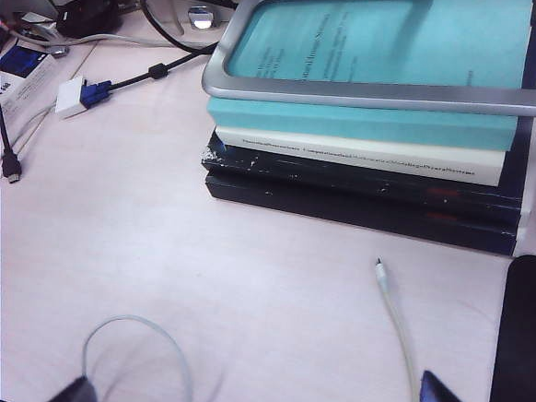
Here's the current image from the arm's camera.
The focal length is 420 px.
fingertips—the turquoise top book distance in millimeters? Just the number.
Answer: 326
